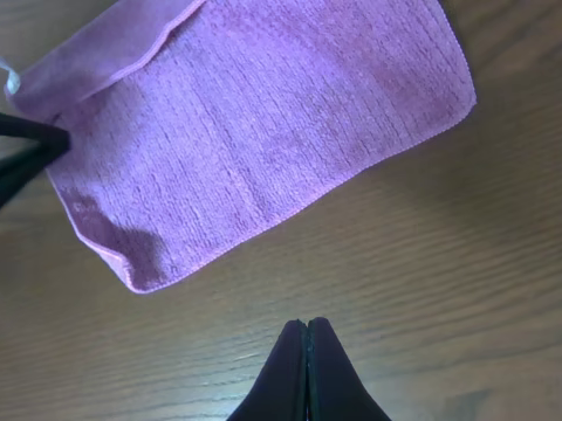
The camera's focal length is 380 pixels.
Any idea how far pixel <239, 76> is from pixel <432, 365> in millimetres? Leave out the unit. 231
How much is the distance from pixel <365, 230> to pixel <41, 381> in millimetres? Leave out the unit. 254
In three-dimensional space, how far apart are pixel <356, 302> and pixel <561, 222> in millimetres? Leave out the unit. 130
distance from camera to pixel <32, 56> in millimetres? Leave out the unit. 338
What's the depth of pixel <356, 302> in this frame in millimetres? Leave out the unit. 235
